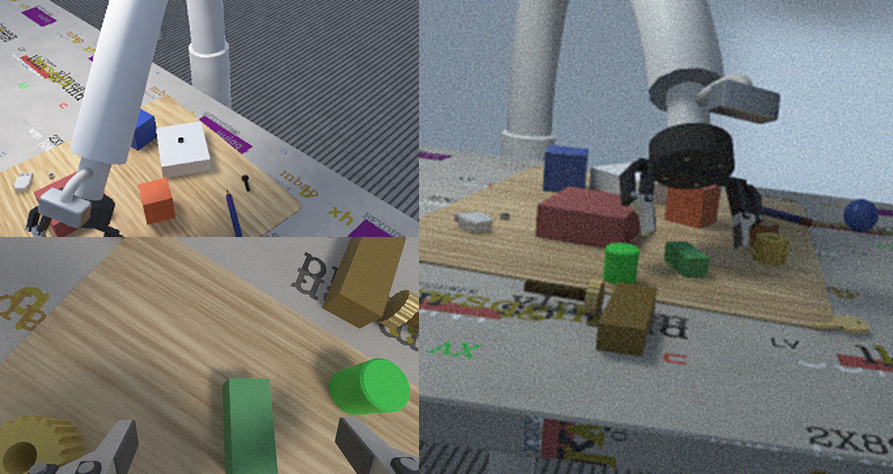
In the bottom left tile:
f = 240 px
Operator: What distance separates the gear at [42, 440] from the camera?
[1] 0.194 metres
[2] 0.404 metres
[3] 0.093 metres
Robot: [3]
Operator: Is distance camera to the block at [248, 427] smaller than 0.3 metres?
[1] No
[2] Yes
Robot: [2]
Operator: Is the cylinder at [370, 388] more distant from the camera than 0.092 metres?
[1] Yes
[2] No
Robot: [1]
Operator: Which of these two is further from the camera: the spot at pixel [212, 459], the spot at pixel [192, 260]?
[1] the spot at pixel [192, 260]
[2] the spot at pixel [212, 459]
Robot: [1]
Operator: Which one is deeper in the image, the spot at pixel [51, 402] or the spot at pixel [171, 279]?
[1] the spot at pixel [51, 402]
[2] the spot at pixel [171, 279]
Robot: [2]
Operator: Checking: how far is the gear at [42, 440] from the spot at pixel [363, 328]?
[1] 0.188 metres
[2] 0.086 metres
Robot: [1]
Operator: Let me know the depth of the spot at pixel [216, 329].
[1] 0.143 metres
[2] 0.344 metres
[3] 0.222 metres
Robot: [1]
